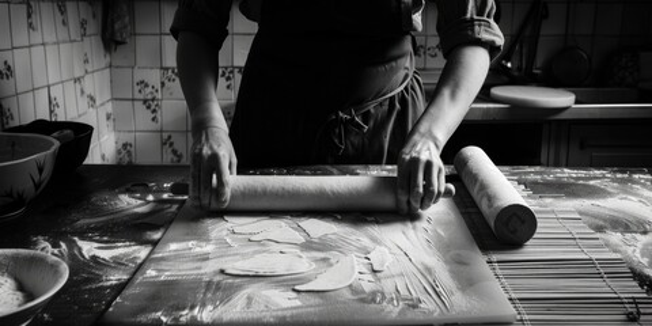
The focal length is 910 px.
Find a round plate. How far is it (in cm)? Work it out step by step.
Position in the image: (533, 97)
Endpoints: (491, 93), (573, 99)
Apparent span = sqrt((573 - 491)**2 + (99 - 93)**2) = 82 px
True span ~ 22.1 cm
Distance from the camera = focal length * true span / apparent span = 910 * 22.1 / 82 = 245.3 cm
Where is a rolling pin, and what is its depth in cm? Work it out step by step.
Position in the image: (311, 194)
Endpoints: (170, 189), (453, 194)
Apparent span = sqrt((453 - 170)**2 + (194 - 189)**2) = 283 px
True span ~ 44.0 cm
Distance from the camera = focal length * true span / apparent span = 910 * 44.0 / 283 = 141.5 cm
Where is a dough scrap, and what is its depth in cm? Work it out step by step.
Position in the image: (270, 265)
Endpoints: (222, 270), (313, 262)
Apparent span = sqrt((313 - 222)**2 + (270 - 262)**2) = 91 px
True span ~ 12.4 cm
Distance from the camera = focal length * true span / apparent span = 910 * 12.4 / 91 = 124.0 cm
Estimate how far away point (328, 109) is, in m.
1.695
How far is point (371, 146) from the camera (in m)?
1.710
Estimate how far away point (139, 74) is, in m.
2.738
